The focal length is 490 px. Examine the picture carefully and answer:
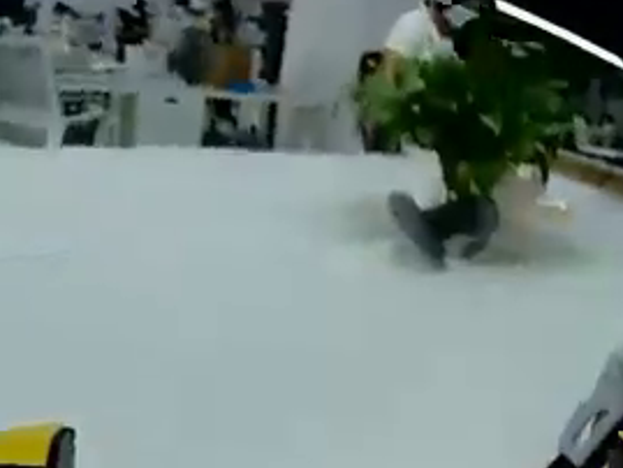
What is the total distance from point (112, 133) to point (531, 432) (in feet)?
8.781

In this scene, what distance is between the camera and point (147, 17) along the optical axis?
422.1cm

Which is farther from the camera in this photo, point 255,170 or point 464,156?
point 255,170

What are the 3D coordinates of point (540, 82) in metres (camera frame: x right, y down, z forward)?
(0.380, -0.248, 0.721)

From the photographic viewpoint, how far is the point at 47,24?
3.980 m

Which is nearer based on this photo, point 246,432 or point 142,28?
point 246,432

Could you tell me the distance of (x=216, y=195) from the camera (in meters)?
0.830

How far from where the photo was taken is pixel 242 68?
9.787ft

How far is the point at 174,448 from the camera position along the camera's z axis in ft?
0.978

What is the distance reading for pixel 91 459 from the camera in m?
0.270

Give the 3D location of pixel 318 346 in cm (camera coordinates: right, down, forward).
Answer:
(0.6, 10.4, 44.3)

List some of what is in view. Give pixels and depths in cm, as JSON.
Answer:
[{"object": "green potted plant", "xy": [473, 121], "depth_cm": 68.1}]

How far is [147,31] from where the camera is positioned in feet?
13.902

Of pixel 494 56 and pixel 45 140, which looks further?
pixel 45 140

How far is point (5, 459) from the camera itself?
83 millimetres

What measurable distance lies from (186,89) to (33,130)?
3.273 ft

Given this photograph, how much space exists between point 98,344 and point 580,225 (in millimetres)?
967

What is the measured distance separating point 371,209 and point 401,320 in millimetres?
399
